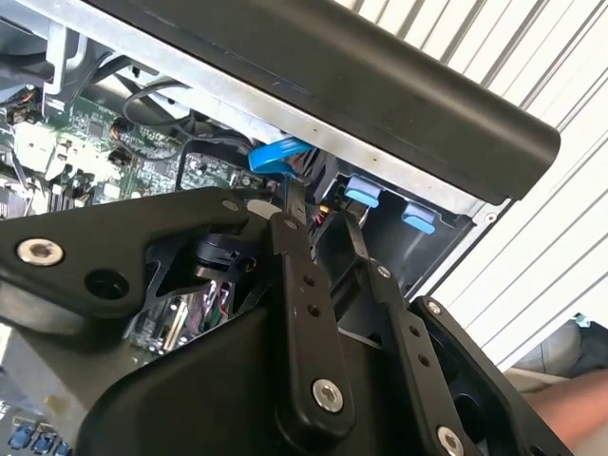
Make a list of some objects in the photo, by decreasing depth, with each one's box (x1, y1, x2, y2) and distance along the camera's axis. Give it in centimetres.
black cable: [175, 130, 254, 191], 32.6 cm
green circuit board: [0, 98, 263, 203], 32.4 cm
black cable: [116, 75, 171, 118], 30.5 cm
black cable: [0, 51, 47, 67], 22.0 cm
black cable: [123, 80, 192, 137], 21.9 cm
black cable: [90, 55, 132, 85], 19.6 cm
black cable: [66, 52, 110, 105], 18.5 cm
blue plastic latch: [402, 202, 436, 235], 18.3 cm
blue plastic latch: [345, 176, 381, 208], 17.8 cm
blue plastic latch: [248, 138, 313, 177], 17.1 cm

